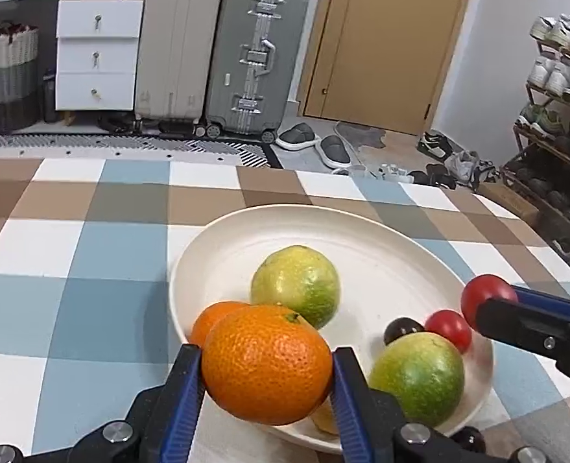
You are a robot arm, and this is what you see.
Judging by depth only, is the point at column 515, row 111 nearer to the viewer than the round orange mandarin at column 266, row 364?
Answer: no
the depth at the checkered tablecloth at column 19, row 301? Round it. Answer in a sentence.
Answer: It's about 0.19 m away.
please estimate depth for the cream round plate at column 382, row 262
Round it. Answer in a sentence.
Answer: Its depth is about 0.30 m.
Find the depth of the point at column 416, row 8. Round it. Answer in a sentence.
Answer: I'd estimate 1.96 m.
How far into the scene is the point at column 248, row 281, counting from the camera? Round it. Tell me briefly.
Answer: Around 0.25 m.
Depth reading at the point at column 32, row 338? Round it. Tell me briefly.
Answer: About 0.18 m from the camera.
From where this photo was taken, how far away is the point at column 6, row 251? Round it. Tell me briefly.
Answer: Roughly 0.22 m from the viewpoint.
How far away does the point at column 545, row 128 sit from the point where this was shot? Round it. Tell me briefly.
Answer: Roughly 1.36 m.
